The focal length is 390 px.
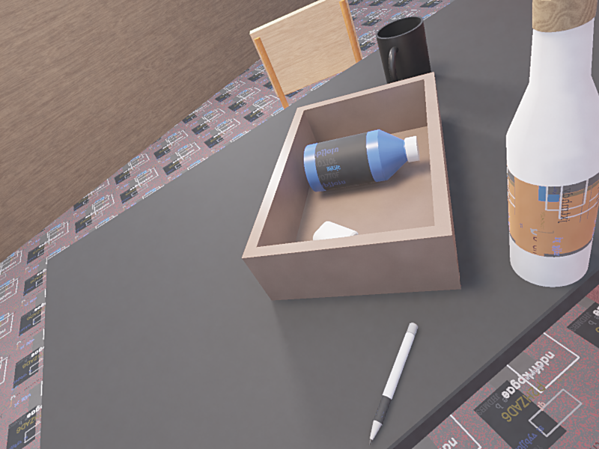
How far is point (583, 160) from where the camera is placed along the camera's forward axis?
24.9cm

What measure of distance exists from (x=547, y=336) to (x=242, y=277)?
1.111 metres

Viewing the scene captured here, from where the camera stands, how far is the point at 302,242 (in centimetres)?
37.9

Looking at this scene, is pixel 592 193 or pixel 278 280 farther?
pixel 278 280

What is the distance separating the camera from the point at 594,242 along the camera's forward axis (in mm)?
350

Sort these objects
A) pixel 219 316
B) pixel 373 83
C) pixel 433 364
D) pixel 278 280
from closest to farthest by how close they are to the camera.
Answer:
1. pixel 433 364
2. pixel 278 280
3. pixel 219 316
4. pixel 373 83

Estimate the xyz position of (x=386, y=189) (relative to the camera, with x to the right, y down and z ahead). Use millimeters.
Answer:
(112, -45, 500)

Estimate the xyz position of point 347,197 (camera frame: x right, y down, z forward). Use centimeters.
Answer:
(6.4, -3.6, 51.8)

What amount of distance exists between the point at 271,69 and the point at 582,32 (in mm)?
1649

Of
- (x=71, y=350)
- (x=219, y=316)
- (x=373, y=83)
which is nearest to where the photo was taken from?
(x=219, y=316)

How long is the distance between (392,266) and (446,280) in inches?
2.03

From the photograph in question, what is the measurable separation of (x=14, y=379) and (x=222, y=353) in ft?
6.971

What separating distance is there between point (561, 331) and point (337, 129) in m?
1.046

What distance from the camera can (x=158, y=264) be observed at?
573 mm

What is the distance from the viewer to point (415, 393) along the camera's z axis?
1.034 ft

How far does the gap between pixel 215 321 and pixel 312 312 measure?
0.394 feet

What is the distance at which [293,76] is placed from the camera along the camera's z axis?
1.770 metres

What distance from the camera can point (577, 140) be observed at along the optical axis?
9.57 inches

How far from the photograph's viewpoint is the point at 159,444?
0.366 meters

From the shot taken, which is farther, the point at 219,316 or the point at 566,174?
the point at 219,316

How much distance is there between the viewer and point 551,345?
3.810 feet

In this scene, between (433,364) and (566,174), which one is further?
(433,364)

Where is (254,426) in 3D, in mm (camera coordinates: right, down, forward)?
(-40, 179, 345)
